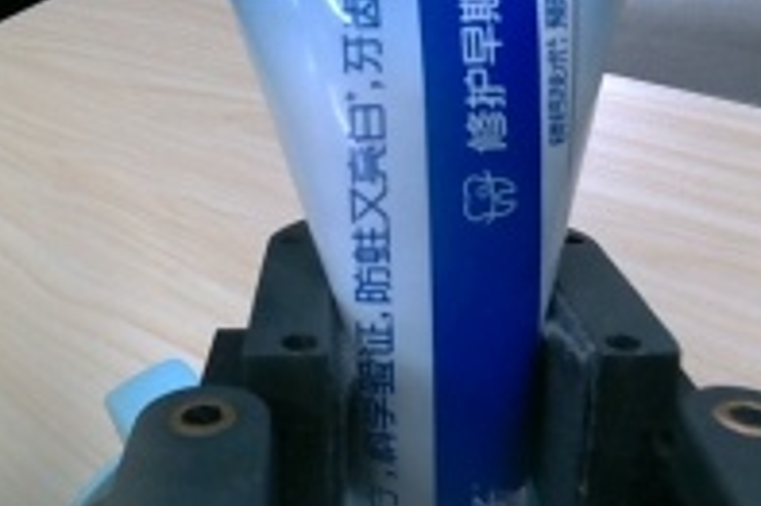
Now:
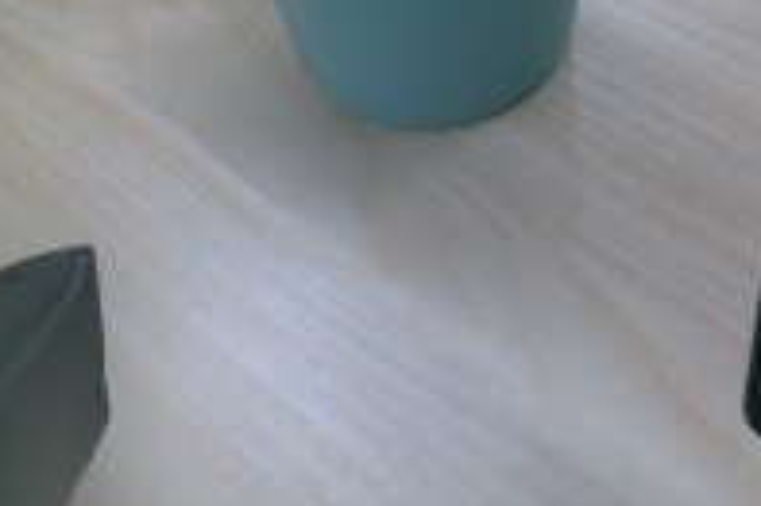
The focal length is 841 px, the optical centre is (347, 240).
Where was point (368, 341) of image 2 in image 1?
out of view
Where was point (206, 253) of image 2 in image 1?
out of view
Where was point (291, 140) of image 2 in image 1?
out of view
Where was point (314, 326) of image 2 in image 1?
out of view
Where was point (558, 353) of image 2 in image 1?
out of view
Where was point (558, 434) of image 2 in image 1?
out of view
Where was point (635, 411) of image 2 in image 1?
out of view
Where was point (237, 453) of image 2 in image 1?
out of view
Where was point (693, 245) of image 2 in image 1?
out of view
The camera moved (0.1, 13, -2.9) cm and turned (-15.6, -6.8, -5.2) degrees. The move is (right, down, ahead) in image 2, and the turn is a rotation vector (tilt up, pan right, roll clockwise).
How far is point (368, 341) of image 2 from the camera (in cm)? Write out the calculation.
Match in image 1: out of view, so can't triangulate
Depth by eye ≈ 16.8 cm
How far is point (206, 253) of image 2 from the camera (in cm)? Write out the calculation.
Match in image 1: out of view, so can't triangulate
Depth by eye ≈ 18.8 cm
